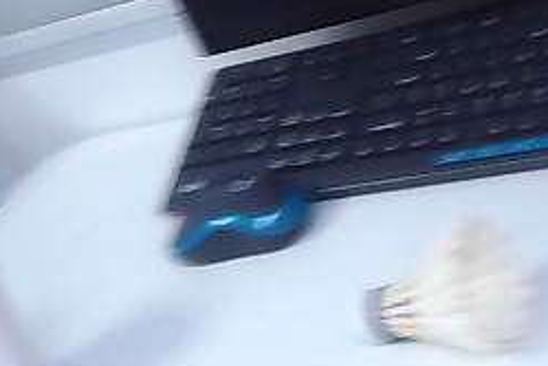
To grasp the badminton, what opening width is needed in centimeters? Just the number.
7

